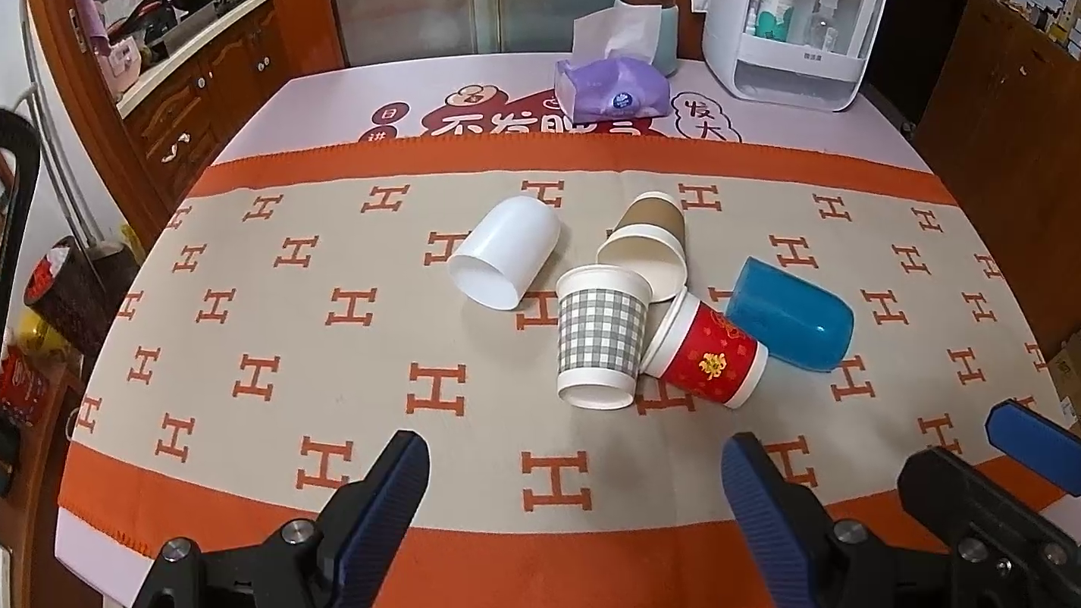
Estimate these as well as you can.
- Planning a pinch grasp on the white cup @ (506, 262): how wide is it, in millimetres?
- 67 millimetres.
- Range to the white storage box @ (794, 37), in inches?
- 23.4 inches.
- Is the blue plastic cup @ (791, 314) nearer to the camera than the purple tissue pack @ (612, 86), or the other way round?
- The blue plastic cup.
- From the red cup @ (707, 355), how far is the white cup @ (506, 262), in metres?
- 0.171 metres.
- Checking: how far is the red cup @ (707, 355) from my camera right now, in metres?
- 0.314 metres.
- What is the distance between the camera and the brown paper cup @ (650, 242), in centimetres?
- 36.7 centimetres.
